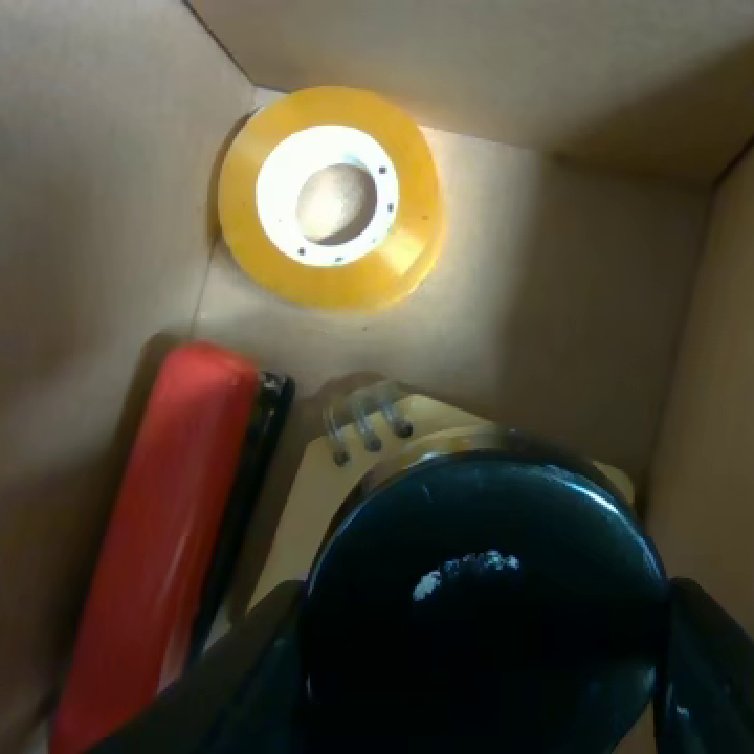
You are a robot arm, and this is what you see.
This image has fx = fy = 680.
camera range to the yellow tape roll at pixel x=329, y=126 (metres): 0.164
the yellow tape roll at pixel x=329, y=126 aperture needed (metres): 0.054
